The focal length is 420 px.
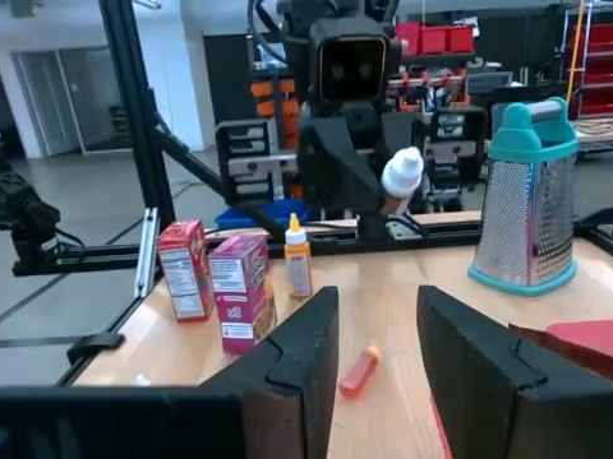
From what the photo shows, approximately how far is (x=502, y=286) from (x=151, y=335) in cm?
46.9

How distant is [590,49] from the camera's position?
3.813 metres

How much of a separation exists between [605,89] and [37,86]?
6.503 meters

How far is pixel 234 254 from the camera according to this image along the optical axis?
0.442 metres

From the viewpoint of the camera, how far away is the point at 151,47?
4968mm

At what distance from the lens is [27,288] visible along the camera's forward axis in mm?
2779

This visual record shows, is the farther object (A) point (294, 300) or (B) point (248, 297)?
(A) point (294, 300)

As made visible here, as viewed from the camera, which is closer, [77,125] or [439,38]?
[439,38]

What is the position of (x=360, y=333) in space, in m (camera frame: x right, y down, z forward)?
(0.066, 0.126, 0.493)

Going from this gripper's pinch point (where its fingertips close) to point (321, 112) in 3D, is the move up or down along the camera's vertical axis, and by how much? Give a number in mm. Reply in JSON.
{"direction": "up", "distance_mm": 102}

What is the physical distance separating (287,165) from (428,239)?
1.607 ft

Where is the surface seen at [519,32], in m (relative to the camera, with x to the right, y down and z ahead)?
(2.331, -2.162, 4.337)

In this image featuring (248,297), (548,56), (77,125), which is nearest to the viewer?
(248,297)

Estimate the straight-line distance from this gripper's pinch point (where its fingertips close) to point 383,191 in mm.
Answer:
118

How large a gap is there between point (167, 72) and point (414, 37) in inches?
149.42

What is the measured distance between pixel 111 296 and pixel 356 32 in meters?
2.658

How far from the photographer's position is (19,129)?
5.404 meters

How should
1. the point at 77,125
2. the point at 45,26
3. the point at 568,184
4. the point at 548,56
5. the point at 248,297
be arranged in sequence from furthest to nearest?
1. the point at 77,125
2. the point at 45,26
3. the point at 548,56
4. the point at 568,184
5. the point at 248,297

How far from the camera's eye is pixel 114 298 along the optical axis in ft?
8.302

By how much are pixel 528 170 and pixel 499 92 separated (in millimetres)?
1966

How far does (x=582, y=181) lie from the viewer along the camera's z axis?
3.938 meters

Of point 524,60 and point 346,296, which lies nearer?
point 346,296

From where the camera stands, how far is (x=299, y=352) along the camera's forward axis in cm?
6.8

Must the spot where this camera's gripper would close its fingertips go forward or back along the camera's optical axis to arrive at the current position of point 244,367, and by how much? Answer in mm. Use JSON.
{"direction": "back", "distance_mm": 45}

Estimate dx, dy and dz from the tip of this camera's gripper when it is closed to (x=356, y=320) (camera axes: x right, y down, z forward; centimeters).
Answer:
(4.6, 9.7, 41.3)

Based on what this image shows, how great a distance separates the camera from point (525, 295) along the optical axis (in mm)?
531

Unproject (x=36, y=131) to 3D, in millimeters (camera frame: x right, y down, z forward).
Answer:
(-3413, -1237, 5442)
